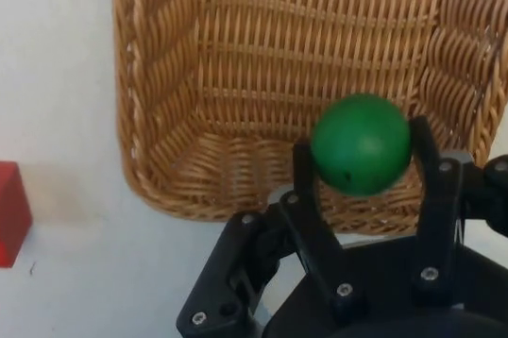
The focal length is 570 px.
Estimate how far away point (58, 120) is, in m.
0.356
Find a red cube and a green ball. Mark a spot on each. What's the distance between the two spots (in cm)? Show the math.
Red cube: at (6, 213), depth ≈ 35.8 cm
Green ball: at (360, 143), depth ≈ 19.7 cm
Difference in the image plane ≈ 20.2 cm
Depth difference = 35.8 − 19.7 = 16.1 cm
Total distance = √(difference in the image plane² + depth difference²) = √(20.2² + 16.1²) = 25.8 cm
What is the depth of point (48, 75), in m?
0.337
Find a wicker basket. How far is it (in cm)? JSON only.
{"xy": [171, 105], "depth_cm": 31.1}
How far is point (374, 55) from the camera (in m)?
0.320
